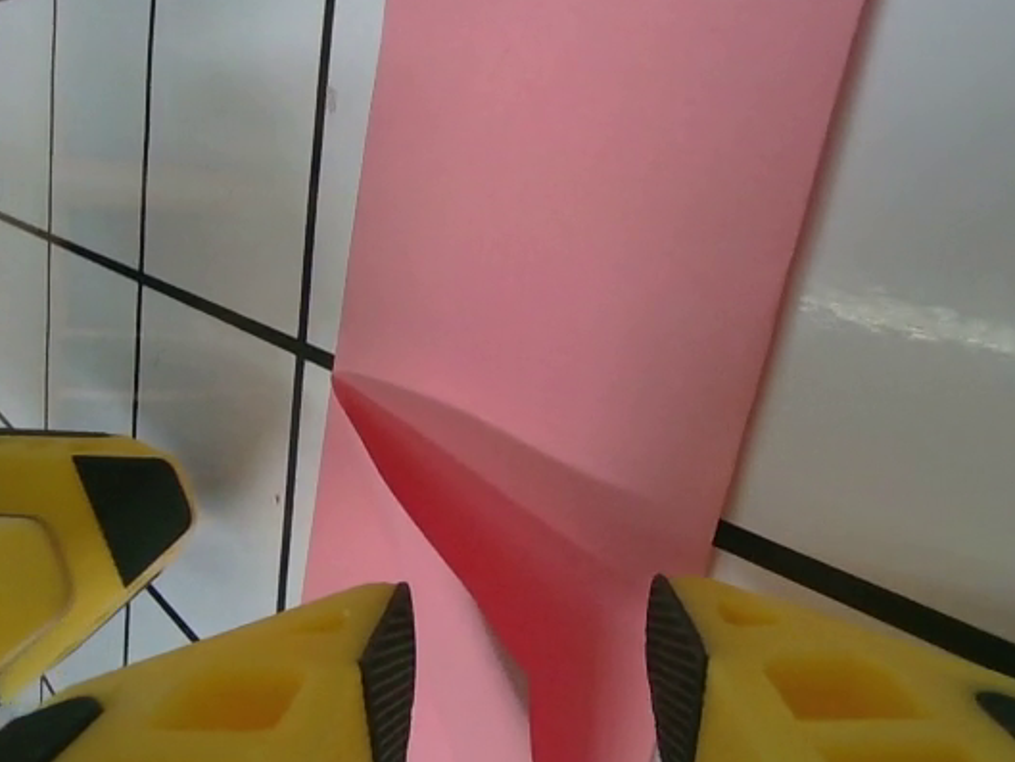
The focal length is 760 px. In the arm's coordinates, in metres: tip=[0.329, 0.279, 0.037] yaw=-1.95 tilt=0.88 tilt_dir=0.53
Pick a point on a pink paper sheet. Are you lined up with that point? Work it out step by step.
Pink paper sheet: at (616, 48)
Going straight down, the gripper lands at: (647, 577)
Gap right in the image ≈ -0.001 m
Gap up in the image ≈ 0.077 m
Image right, in the arm's axes = (cos(yaw), sin(yaw)) = (cos(-1.95), sin(-1.95)) = (-0.370, -0.929)
Image up, in the arm's axes = (-sin(yaw), cos(yaw)) = (0.929, -0.370)
Move = gap right × image right + gap up × image up = -0.001 × (-0.370, -0.929) + 0.077 × (0.929, -0.370) = (0.072, -0.028) m
Target = tip + move = (0.329, 0.279) + (0.072, -0.028) = (0.401, 0.251) m
Distance to move = √(0.072² + (-0.028)²) = 0.077 m
Lined up (within 0.02 m)? 0.077 ≥ 0.02, so no
